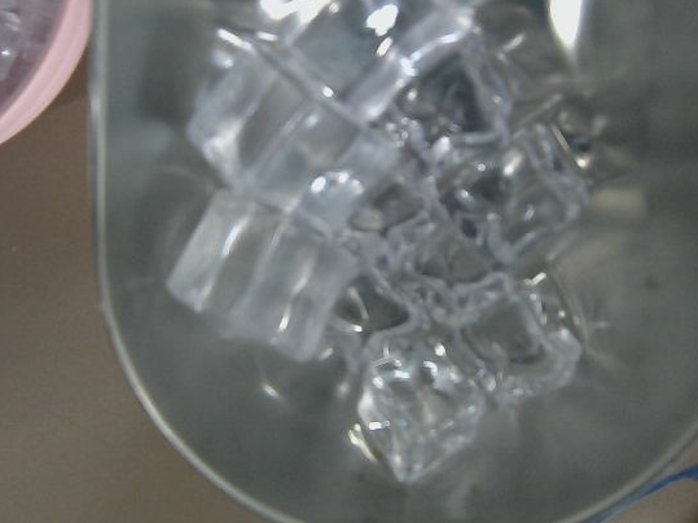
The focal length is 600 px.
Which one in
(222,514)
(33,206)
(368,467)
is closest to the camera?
(368,467)

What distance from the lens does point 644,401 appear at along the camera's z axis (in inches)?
6.61

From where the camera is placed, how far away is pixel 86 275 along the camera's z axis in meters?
0.320

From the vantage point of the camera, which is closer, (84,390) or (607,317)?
(607,317)

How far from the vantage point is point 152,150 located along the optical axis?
6.79 inches

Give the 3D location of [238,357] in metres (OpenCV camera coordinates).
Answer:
(-0.030, 0.026, 0.164)

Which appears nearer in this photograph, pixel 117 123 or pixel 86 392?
pixel 117 123

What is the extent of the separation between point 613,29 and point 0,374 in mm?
331

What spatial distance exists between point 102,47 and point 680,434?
0.621 feet

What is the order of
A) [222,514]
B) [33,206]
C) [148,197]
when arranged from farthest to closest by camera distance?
[222,514] > [33,206] > [148,197]

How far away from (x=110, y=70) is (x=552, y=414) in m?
0.154

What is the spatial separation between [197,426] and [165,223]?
0.192ft

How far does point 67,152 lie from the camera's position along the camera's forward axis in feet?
1.022

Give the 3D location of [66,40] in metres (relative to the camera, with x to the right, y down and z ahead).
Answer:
(-0.108, -0.084, 0.227)

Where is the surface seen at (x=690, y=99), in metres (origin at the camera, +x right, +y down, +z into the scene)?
(0.104, -0.049, 0.180)

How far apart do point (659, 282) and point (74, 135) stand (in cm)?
27.9

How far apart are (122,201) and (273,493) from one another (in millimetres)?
88

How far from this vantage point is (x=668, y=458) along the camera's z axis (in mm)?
160

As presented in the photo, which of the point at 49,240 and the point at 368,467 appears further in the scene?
the point at 49,240

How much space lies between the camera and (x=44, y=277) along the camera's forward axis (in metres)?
0.319

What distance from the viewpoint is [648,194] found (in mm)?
185

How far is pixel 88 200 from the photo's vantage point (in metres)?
0.315

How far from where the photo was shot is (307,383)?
0.164 m
